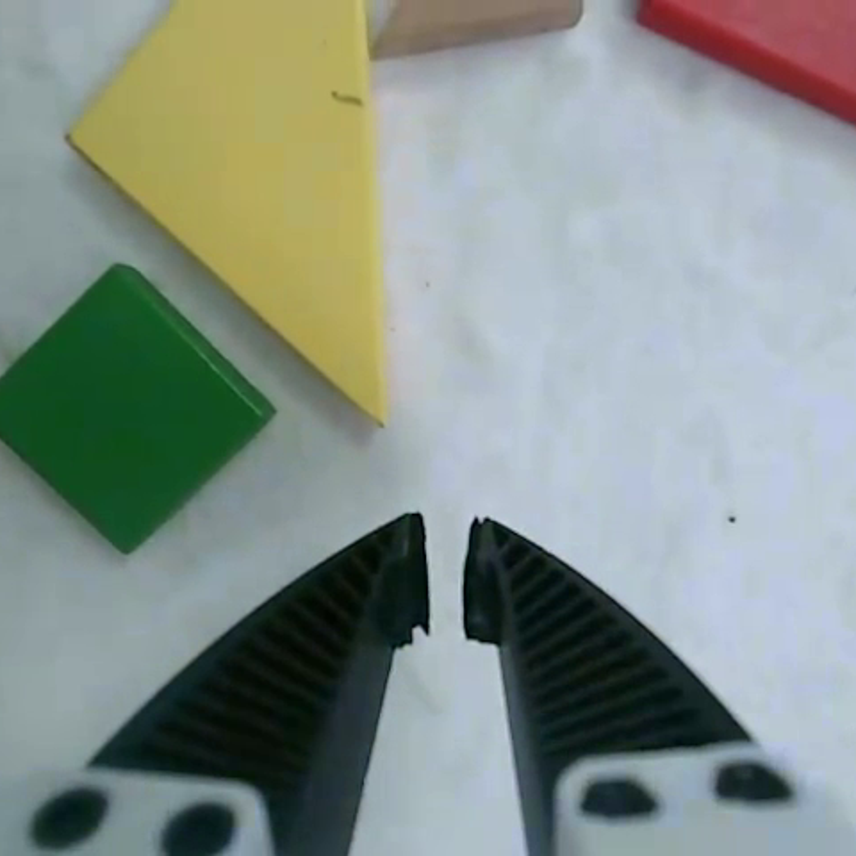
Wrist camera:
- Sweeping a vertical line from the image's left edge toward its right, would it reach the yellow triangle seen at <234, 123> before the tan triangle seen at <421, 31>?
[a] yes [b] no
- [a]
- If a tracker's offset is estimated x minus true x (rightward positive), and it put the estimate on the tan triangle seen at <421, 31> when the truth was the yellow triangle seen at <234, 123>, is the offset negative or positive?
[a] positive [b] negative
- [a]
